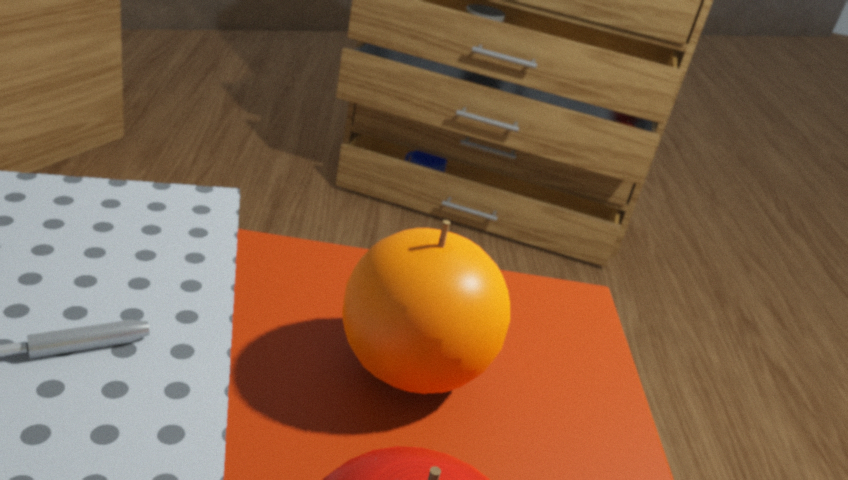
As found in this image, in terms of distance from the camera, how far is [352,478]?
0.608 feet

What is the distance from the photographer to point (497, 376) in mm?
311

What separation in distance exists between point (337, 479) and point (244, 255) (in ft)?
0.589

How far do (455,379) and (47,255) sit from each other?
181 mm

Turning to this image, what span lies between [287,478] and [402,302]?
0.224ft

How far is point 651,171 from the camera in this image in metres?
2.322

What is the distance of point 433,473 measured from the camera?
0.172 m

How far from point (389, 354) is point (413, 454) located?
74 mm

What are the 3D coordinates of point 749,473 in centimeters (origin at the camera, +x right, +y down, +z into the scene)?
(55.5, 39.8, 130.9)

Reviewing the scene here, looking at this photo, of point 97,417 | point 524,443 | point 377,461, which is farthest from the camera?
point 524,443

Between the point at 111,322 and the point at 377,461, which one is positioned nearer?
the point at 377,461

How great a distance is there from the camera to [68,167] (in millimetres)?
1736

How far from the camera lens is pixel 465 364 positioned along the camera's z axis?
26.8 centimetres

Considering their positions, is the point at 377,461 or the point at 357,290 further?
the point at 357,290

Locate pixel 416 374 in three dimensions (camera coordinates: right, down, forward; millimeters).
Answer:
(-3, 47, 267)

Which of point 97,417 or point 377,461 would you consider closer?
point 377,461

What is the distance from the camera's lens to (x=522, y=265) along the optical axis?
1737 mm

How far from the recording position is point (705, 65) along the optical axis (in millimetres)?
3438

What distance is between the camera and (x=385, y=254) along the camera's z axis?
0.274m

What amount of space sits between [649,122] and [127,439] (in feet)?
5.195

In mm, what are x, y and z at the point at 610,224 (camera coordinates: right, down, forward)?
(416, -35, 1713)

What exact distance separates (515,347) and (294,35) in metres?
2.613

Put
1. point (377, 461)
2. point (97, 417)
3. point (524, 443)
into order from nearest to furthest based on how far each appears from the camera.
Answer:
1. point (377, 461)
2. point (97, 417)
3. point (524, 443)
